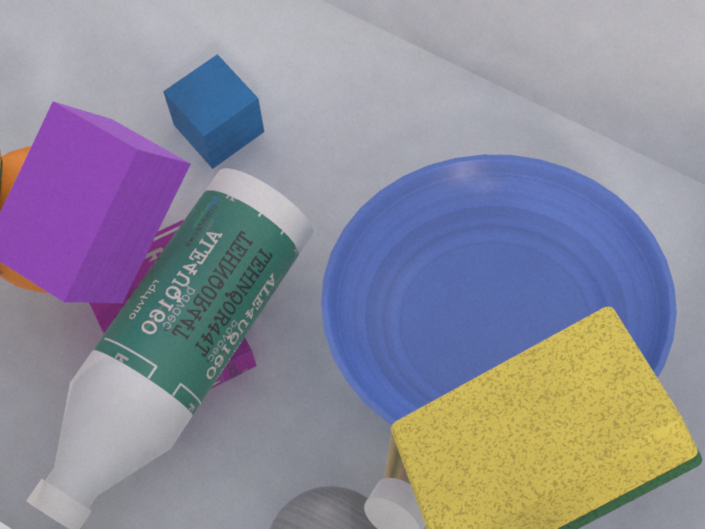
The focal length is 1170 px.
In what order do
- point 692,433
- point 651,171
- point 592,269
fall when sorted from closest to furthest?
1. point 592,269
2. point 692,433
3. point 651,171

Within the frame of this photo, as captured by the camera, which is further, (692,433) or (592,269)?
(692,433)

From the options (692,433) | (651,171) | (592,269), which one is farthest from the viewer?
(651,171)

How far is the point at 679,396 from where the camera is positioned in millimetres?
660

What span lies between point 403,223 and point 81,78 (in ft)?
0.848

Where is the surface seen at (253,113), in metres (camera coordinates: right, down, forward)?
(-0.060, -0.091, 0.705)

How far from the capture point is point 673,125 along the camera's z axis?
679 millimetres

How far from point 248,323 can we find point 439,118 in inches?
7.97

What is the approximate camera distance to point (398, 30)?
75.2 centimetres

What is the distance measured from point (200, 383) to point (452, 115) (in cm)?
25.0

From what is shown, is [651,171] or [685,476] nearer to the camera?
[685,476]

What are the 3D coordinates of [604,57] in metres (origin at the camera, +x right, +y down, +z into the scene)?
(0.142, -0.116, 0.660)

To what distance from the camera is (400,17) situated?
0.738 meters

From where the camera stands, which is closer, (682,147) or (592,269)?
(592,269)

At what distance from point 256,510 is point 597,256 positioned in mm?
229

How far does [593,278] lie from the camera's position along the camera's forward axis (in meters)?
0.606

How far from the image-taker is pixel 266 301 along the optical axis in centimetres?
62.3

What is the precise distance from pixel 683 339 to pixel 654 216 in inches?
3.12

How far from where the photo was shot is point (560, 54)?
2.229 feet

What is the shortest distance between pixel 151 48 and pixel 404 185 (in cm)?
23.4

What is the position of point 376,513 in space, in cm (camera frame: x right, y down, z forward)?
(1.2, 11.9, 56.2)

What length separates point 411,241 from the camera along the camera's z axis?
0.622m

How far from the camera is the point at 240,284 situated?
1.975 ft
